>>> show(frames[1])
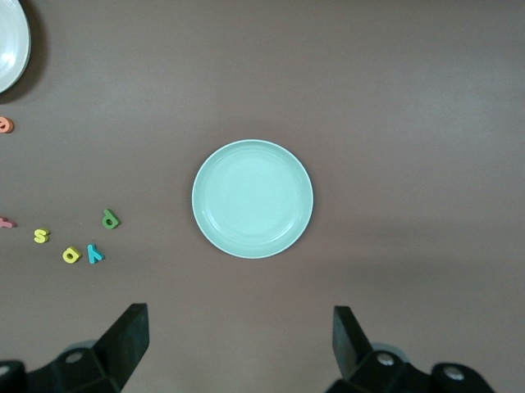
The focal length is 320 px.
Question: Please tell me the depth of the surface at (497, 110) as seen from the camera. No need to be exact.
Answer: about 52 cm

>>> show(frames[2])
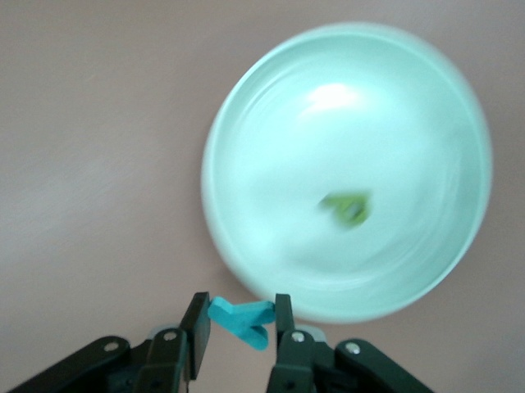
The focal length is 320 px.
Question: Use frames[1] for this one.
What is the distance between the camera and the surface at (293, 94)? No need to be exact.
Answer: about 51 cm

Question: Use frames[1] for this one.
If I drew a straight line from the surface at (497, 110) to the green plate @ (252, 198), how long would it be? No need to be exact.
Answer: about 43 cm

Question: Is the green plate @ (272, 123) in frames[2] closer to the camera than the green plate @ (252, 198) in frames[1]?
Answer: yes

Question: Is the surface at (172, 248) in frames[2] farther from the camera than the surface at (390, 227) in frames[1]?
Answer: no

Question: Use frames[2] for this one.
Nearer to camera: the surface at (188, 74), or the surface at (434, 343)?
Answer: the surface at (188, 74)

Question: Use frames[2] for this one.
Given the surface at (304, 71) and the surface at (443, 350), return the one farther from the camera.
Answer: the surface at (443, 350)

